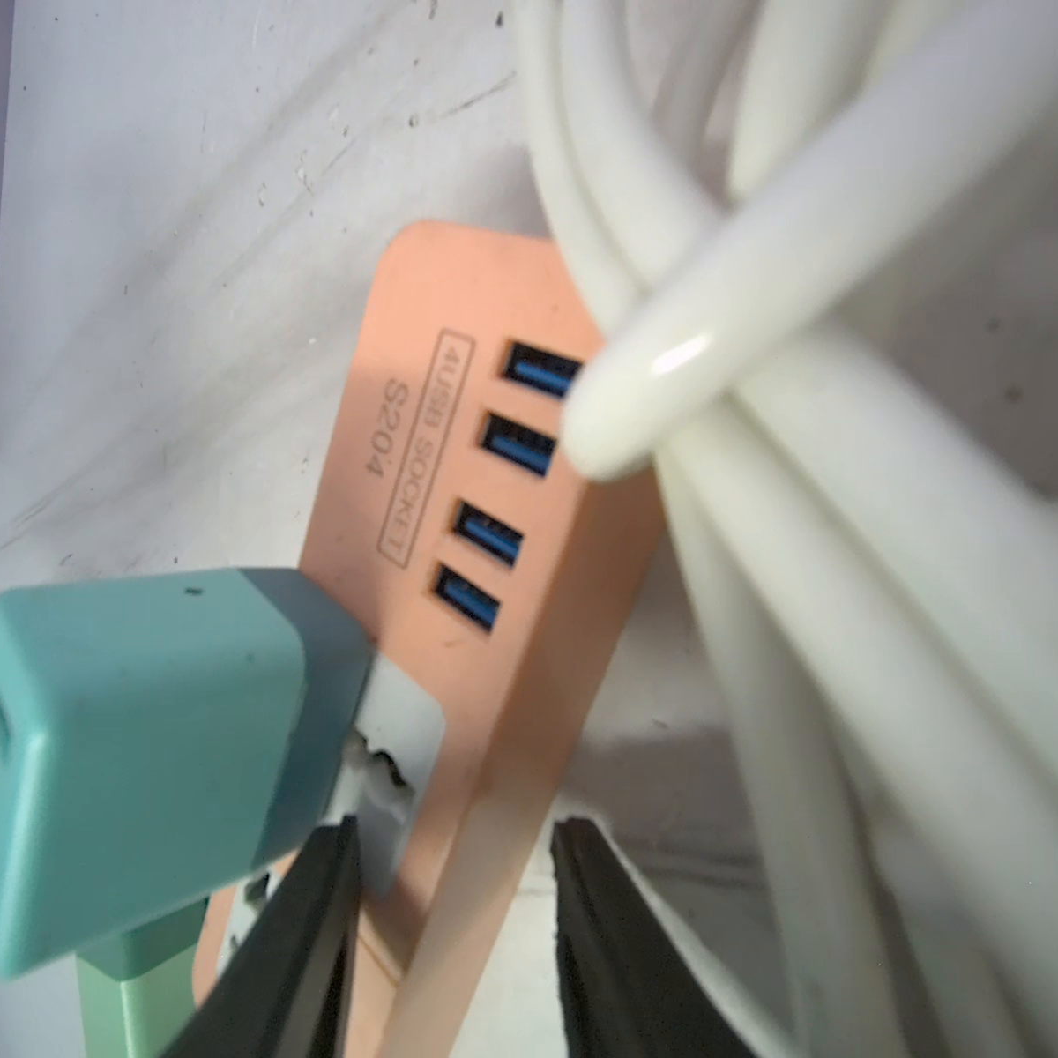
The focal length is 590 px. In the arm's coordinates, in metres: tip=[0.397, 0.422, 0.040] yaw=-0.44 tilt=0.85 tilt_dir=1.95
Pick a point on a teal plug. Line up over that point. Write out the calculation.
Teal plug: pixel (154, 761)
Spot straight below the gripper: (454, 855)
Offset right in the image ~ -0.010 m
Offset up in the image ~ 0.022 m
Image right, in the arm's axes = (cos(yaw), sin(yaw)) = (cos(-0.44), sin(-0.44)) = (0.905, -0.426)
Image up, in the arm's axes = (-sin(yaw), cos(yaw)) = (0.426, 0.905)
Move = offset right * image right + offset up * image up = -0.010 * (0.905, -0.426) + 0.022 * (0.426, 0.905) = (0.000, 0.024) m
Target = tip + move = (0.397, 0.422) + (0.000, 0.024) = (0.397, 0.446) m
Length of the move = sqrt(0.000**2 + 0.024**2) = 0.024 m
Already lined up (within 0.02 m)? 0.024 >= 0.02, so no
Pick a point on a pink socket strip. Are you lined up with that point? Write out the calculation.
Pink socket strip: pixel (439, 512)
Spot straight below the gripper: (454, 855)
Offset right in the image ~ 0.006 m (measured parallel to the ground, though from here the point appears left of the landing spot)
Offset up in the image ~ 0.050 m
Image right, in the arm's axes = (cos(yaw), sin(yaw)) = (cos(-0.44), sin(-0.44)) = (0.905, -0.426)
Image up, in the arm's axes = (-sin(yaw), cos(yaw)) = (0.426, 0.905)
Move = offset right * image right + offset up * image up = 0.006 * (0.905, -0.426) + 0.050 * (0.426, 0.905) = (0.027, 0.043) m
Target = tip + move = (0.397, 0.422) + (0.027, 0.043) = (0.424, 0.465) m
Length of the move = sqrt(0.027**2 + 0.043**2) = 0.051 m
Lined up (within 0.02 m)? 0.051 >= 0.02, so no
